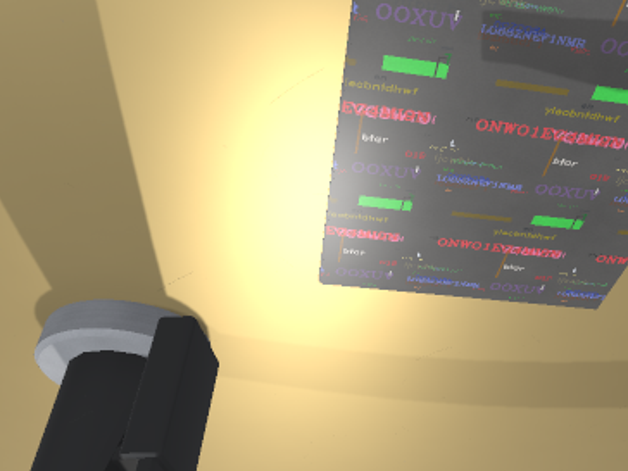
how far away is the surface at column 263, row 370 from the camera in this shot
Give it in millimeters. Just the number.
458

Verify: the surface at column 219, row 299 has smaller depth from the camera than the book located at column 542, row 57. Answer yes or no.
no

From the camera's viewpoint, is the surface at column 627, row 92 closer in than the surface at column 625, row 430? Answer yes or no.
yes

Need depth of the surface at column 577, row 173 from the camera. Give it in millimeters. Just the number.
237

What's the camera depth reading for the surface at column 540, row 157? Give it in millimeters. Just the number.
233

